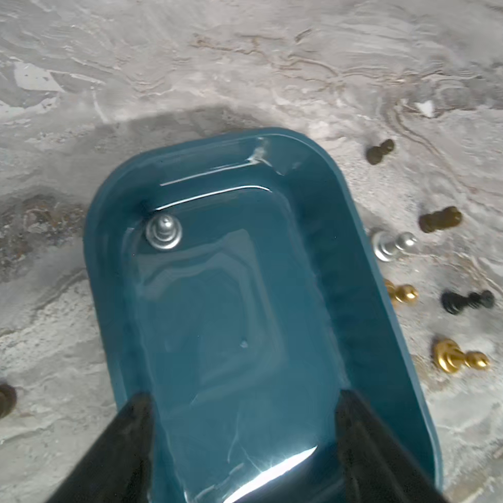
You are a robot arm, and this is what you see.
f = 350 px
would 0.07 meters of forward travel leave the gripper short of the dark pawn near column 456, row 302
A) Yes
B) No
A
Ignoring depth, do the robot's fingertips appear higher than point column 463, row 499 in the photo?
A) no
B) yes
B
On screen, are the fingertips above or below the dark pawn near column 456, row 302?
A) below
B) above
A
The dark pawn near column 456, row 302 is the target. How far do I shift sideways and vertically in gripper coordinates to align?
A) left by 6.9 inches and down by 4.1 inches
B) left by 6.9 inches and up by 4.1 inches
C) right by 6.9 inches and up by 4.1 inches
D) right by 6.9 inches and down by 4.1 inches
D
